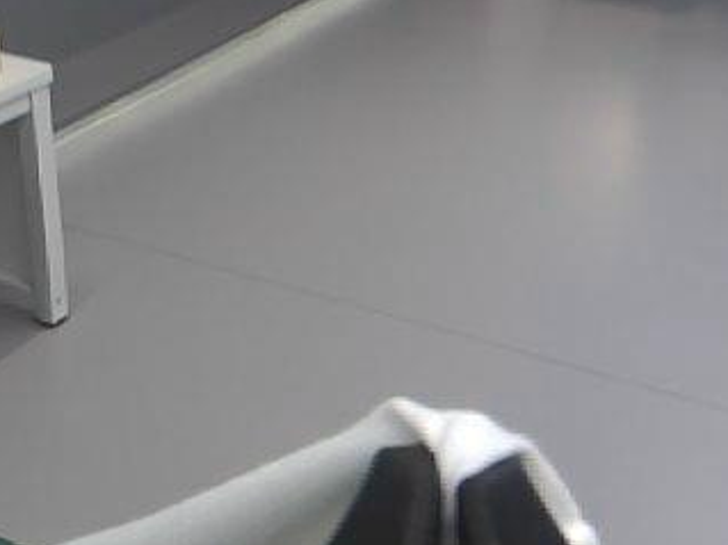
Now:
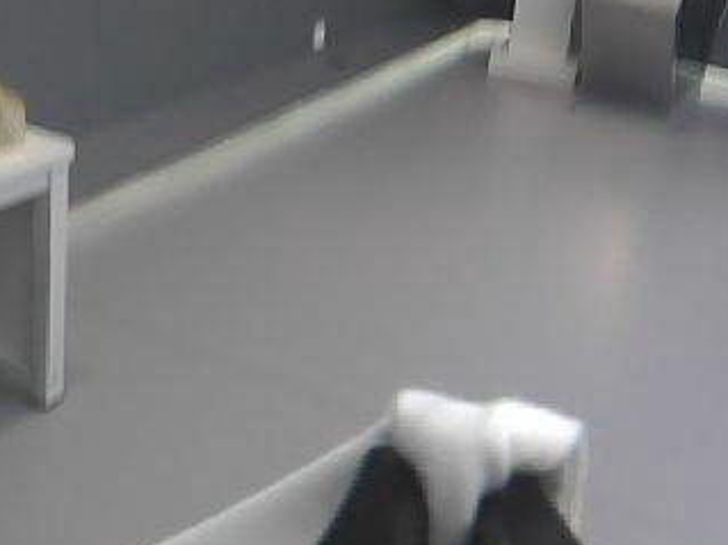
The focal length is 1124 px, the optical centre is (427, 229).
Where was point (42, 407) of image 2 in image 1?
[49, 326]
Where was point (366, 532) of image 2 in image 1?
on the gripper
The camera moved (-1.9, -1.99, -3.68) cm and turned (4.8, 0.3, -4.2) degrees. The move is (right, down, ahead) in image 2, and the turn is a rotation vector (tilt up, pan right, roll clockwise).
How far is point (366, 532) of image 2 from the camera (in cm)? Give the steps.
Same point in image 1: it moves with the camera, so can't triangulate
Estimated depth: about 9.7 cm
